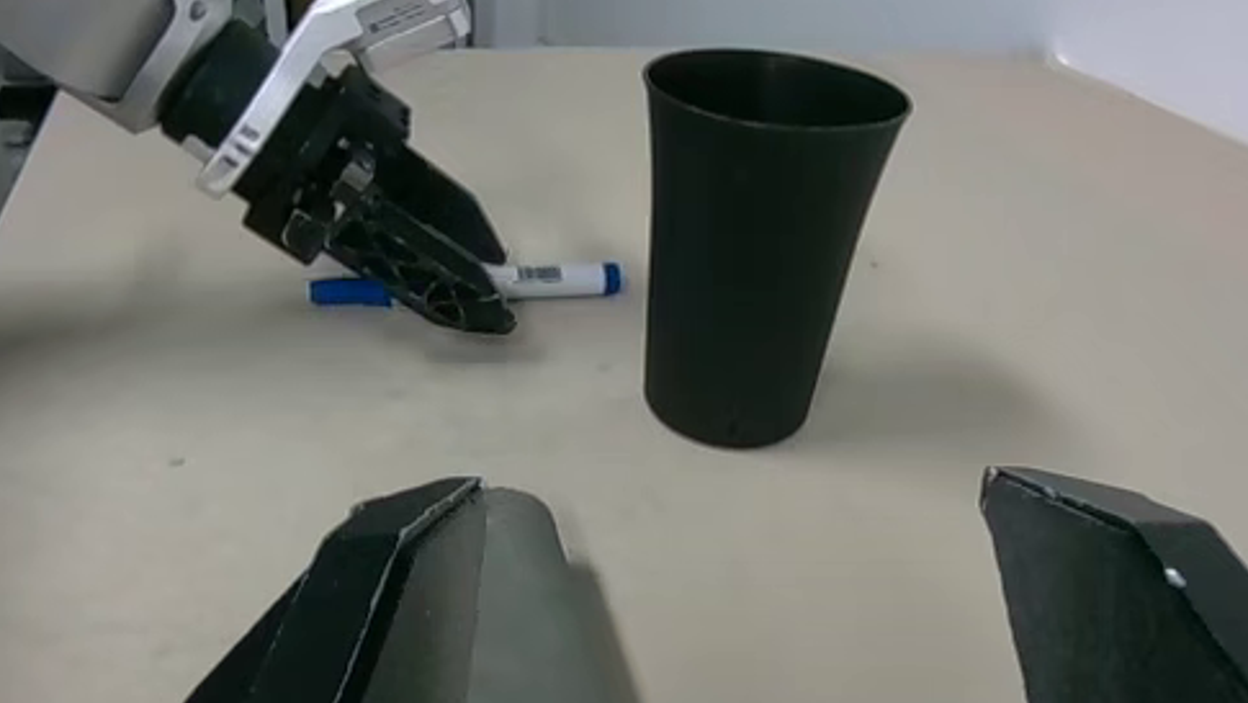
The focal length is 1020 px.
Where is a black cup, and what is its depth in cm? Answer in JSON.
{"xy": [770, 145], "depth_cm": 27.3}
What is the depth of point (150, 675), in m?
0.24
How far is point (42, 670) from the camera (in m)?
0.24
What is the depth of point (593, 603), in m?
0.27
